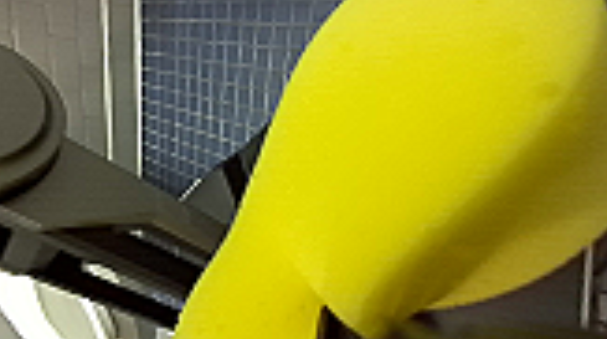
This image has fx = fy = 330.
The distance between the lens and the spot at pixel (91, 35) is 989 mm.
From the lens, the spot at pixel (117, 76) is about 1080 mm away.
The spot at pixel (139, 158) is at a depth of 1219 mm.
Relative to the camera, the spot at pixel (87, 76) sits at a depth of 1013 mm.
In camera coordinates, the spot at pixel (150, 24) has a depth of 1044 mm.
